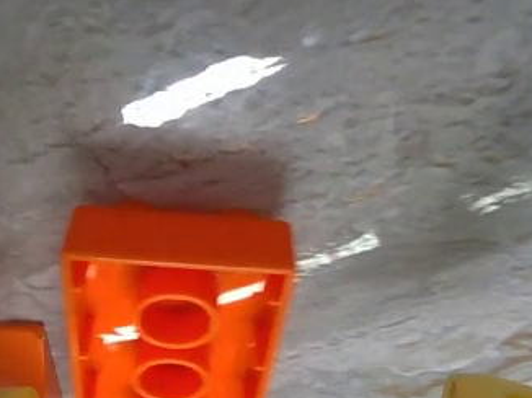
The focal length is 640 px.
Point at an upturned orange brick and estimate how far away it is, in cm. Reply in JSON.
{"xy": [178, 341], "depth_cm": 9.5}
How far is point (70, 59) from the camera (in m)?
0.081
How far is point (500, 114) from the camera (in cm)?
8.6
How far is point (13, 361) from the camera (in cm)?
11.2
